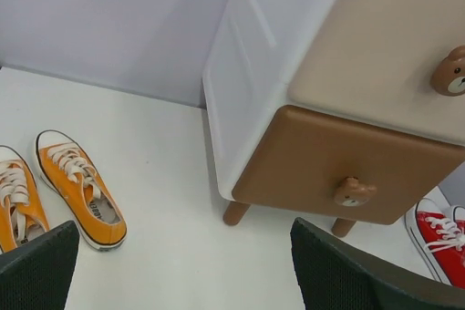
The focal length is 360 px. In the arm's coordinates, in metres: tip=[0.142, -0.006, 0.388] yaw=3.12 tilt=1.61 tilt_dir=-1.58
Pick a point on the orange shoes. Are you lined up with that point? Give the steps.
Orange shoes: pixel (80, 194)
Going straight down, the gripper lands: below the image
Gap right in the image ≈ -0.072 m
Gap up in the image ≈ 0.256 m
Image right, in the arm's axes = (cos(yaw), sin(yaw)) = (cos(3.12), sin(3.12)) = (-1.000, 0.022)
Image up, in the arm's axes = (-sin(yaw), cos(yaw)) = (-0.022, -1.000)
Move = gap right × image right + gap up × image up = -0.072 × (-1.000, 0.022) + 0.256 × (-0.022, -1.000) = (0.066, -0.258) m
New position = tip + move = (0.142, -0.006) + (0.066, -0.258) = (0.208, -0.264) m
Length of the move = √(0.066² + (-0.258)²) = 0.266 m
Lined up (within 0.02 m)? 0.266 ≥ 0.02, so no
